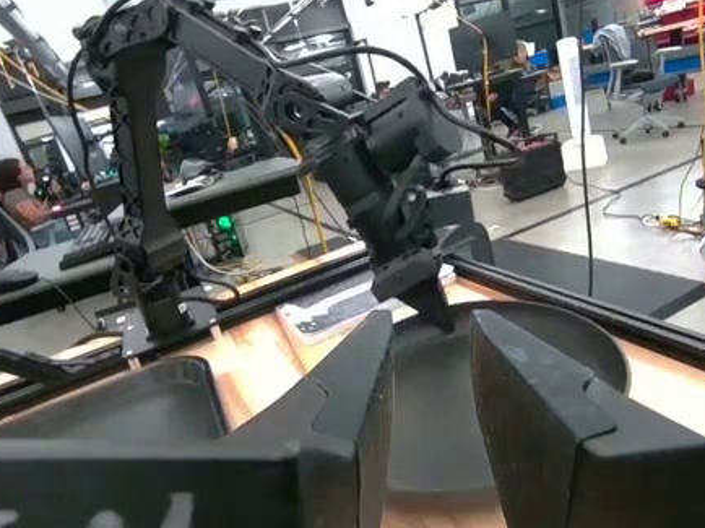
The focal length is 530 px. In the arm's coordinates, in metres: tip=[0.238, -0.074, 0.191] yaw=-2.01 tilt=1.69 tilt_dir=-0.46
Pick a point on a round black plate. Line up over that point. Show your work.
Round black plate: at (441, 471)
Going straight down, the gripper lands: below the image
Offset right in the image ~ -0.021 m
Offset up in the image ~ 0.214 m
Image right, in the arm's axes = (cos(yaw), sin(yaw)) = (cos(-2.01), sin(-2.01)) = (-0.425, -0.905)
Image up, in the arm's axes = (-sin(yaw), cos(yaw)) = (0.905, -0.425)
Move = offset right * image right + offset up * image up = -0.021 * (-0.425, -0.905) + 0.214 * (0.905, -0.425) = (0.203, -0.072) m
New position = tip + move = (0.238, -0.074) + (0.203, -0.072) = (0.441, -0.146) m
Distance to move = sqrt(0.203**2 + (-0.072)**2) = 0.215 m
Lined up before the move (within 0.02 m)? 0.215 >= 0.02, so no
